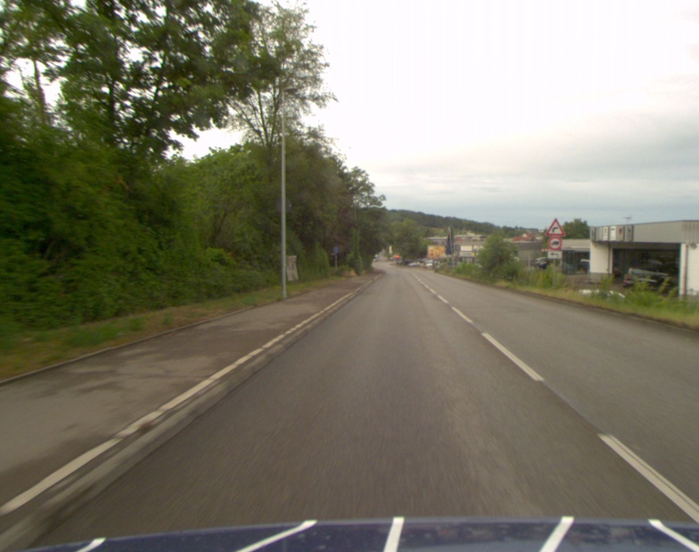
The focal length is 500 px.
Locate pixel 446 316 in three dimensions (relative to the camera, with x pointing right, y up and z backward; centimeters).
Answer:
(294, -117, -1445)

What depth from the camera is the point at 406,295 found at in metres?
23.8

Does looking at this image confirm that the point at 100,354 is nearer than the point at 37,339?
Yes

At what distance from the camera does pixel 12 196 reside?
877cm

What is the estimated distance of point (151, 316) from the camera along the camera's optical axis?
1345 centimetres

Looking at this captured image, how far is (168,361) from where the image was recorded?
828cm

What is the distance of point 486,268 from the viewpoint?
3850 centimetres

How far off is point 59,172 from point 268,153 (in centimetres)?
1474

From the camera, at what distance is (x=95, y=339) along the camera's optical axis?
29.0 feet

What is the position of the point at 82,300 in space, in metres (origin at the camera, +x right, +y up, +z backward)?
(-5.33, -0.49, -10.78)

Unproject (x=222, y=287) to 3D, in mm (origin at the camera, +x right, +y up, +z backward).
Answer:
(-4431, -398, -18548)

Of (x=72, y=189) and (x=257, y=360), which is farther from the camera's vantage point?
(x=72, y=189)

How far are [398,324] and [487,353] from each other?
15.6 ft

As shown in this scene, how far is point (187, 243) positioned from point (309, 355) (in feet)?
25.3

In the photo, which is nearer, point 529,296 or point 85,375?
point 85,375

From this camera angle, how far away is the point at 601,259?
4778 centimetres

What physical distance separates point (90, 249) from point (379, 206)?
60.3 m

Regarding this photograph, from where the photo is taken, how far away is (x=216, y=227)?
19.9m

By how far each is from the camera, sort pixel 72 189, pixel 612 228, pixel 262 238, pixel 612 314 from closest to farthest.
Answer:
pixel 72 189 < pixel 612 314 < pixel 262 238 < pixel 612 228

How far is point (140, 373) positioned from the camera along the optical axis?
7.47 metres

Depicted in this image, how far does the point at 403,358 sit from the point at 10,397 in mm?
5383

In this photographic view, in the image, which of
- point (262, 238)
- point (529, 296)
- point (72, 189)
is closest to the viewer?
point (72, 189)

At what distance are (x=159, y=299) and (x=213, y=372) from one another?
7134mm
